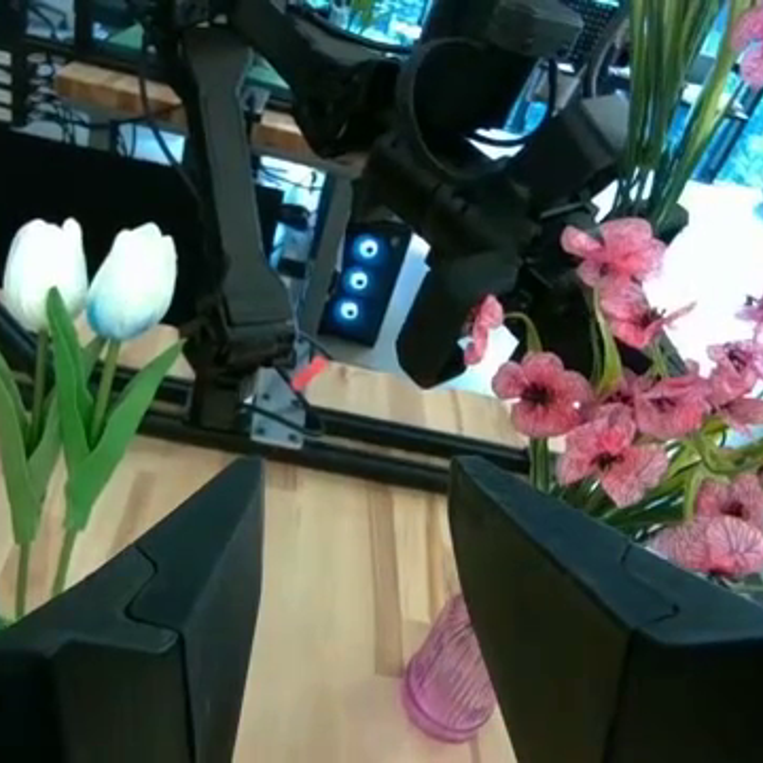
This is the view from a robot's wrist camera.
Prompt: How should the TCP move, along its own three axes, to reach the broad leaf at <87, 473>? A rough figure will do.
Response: 4 in to the left, 4 in down, 7 in forward

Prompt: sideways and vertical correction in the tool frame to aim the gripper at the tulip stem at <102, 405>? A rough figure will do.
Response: 4 in to the left, 3 in down

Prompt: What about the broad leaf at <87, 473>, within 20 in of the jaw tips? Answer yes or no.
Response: yes

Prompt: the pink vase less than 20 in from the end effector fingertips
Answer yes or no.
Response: yes

